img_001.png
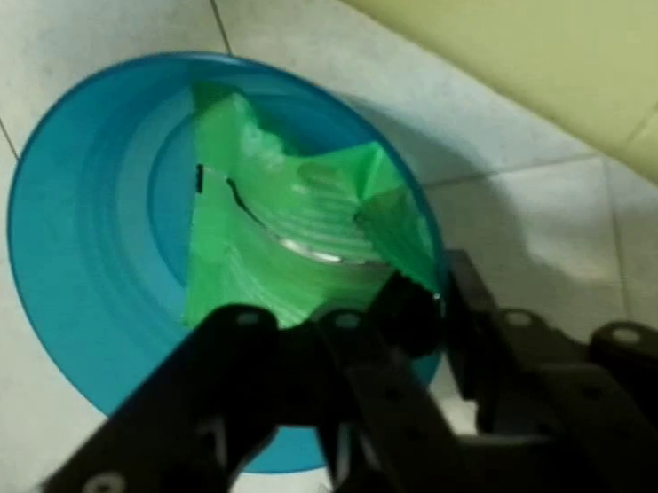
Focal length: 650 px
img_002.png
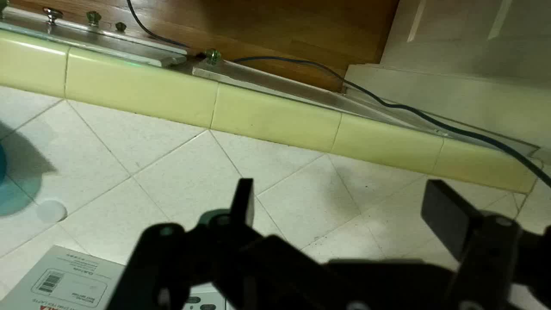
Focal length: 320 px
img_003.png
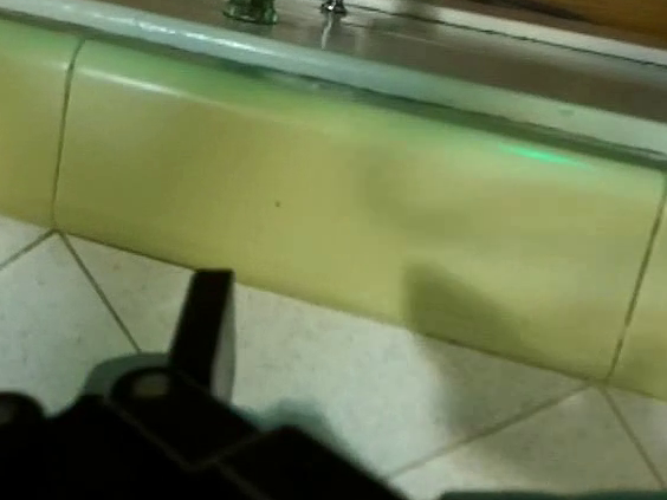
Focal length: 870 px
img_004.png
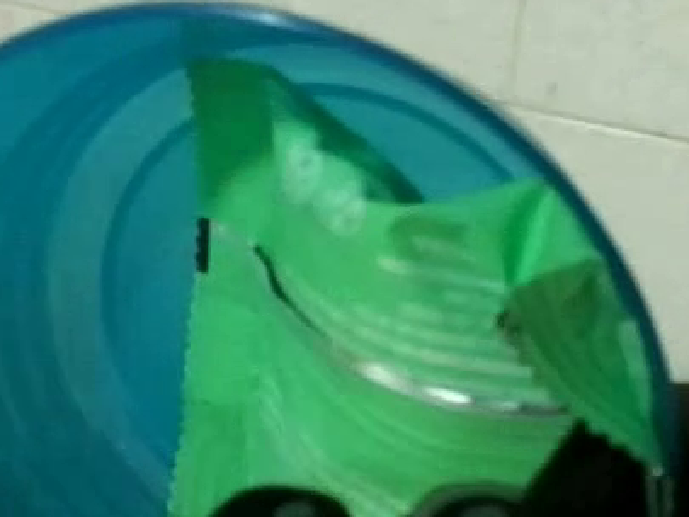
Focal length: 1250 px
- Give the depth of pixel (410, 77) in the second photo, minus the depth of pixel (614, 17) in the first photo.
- 69.0 cm
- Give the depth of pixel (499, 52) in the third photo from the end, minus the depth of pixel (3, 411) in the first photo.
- 39.8 cm
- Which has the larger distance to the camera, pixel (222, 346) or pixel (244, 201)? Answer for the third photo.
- Pixel (244, 201)
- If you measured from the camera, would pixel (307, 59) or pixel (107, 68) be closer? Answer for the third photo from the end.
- Pixel (107, 68)
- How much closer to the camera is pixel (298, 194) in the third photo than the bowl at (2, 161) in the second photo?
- 11.3 cm
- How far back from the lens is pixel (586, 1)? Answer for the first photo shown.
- About 17.7 cm
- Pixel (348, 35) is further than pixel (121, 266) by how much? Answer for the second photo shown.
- About 82.8 cm
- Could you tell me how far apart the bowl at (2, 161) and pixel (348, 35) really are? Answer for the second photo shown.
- About 116.5 cm
